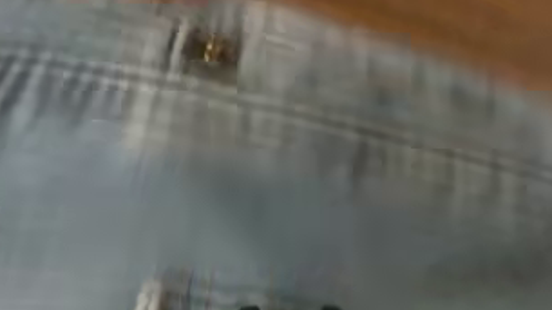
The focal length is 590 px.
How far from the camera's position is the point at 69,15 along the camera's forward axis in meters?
0.126

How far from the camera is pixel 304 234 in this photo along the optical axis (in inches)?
5.61

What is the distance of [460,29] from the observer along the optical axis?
0.495ft

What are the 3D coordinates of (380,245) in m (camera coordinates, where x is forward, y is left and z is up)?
(0.148, -0.027, -0.023)

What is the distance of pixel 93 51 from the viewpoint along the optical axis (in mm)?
127

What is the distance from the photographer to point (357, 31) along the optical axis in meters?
0.143

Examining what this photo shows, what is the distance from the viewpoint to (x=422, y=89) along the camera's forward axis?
0.149 metres

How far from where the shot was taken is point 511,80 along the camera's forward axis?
6.16 inches

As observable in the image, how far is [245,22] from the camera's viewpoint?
136 millimetres

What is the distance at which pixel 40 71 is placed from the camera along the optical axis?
0.124 m

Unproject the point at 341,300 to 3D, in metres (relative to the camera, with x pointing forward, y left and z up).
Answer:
(0.146, -0.016, -0.035)

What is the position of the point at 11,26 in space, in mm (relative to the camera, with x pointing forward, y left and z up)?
(122, 55, 27)
